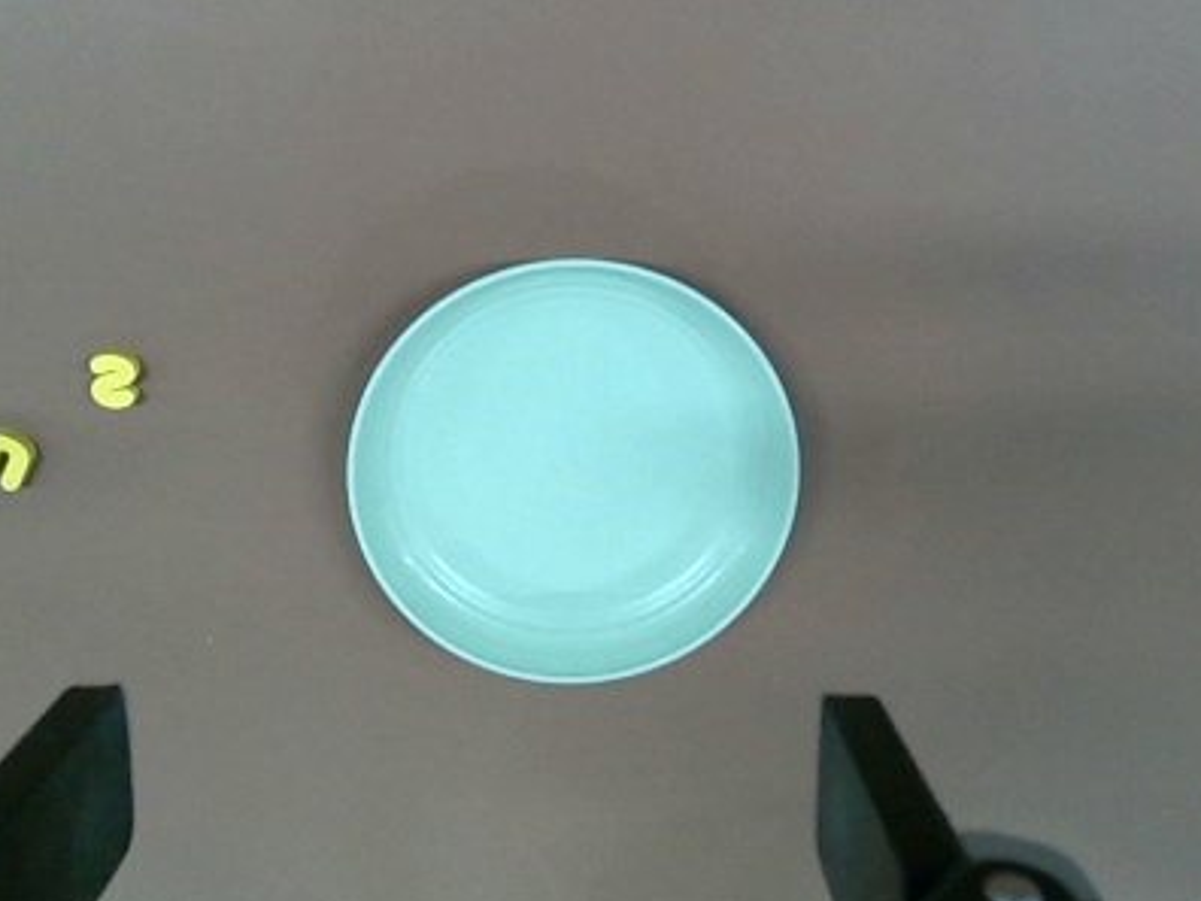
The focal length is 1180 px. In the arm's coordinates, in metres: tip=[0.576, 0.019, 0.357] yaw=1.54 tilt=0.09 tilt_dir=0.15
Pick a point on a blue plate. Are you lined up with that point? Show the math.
Blue plate: at (571, 462)
Where the gripper would land: (515, 273)
Error right in the picture ≈ 0.024 m
Error up in the picture ≈ -0.092 m
Picture right, in the arm's axes = (cos(yaw), sin(yaw)) = (cos(1.54), sin(1.54)) = (0.031, 1.000)
Picture up, in the arm's axes = (-sin(yaw), cos(yaw)) = (-1.000, 0.031)
Move = error right × picture right + error up × picture up = 0.024 × (0.031, 1.000) + (-0.092) × (-1.000, 0.031) = (0.093, 0.021) m
New position = tip + move = (0.576, 0.019) + (0.093, 0.021) = (0.669, 0.040) m
Distance to move = √(0.093² + 0.021²) = 0.095 m
Lined up (within 0.02 m)? 0.095 ≥ 0.02, so no
